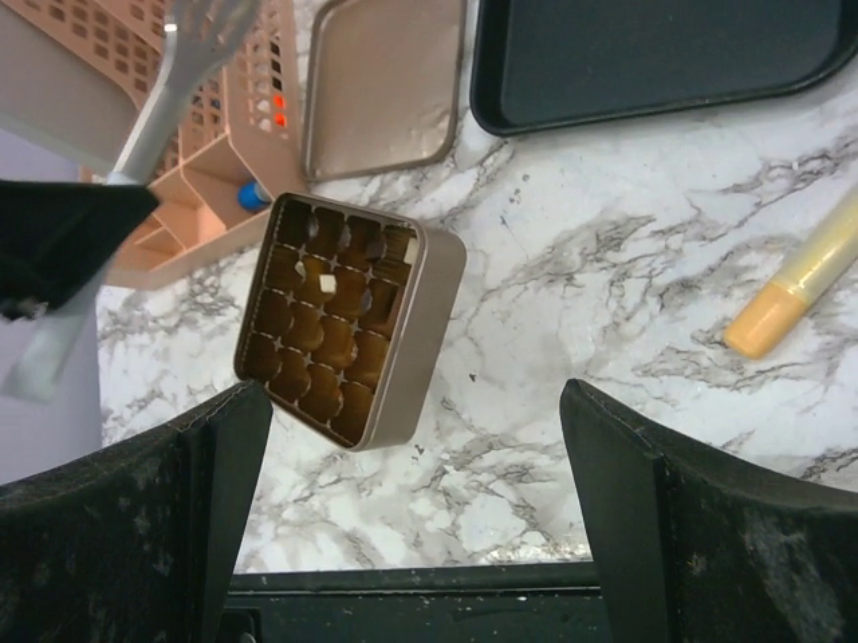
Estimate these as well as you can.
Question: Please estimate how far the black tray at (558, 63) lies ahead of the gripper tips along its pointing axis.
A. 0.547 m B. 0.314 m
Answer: B

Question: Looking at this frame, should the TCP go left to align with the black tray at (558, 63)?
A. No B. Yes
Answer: A

